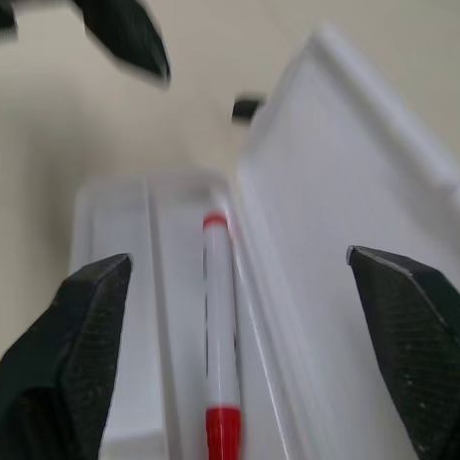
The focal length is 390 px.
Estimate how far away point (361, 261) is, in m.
0.096
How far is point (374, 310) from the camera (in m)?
0.089
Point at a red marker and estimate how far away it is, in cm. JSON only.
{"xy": [223, 417], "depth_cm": 15.7}
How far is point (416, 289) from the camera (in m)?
0.073
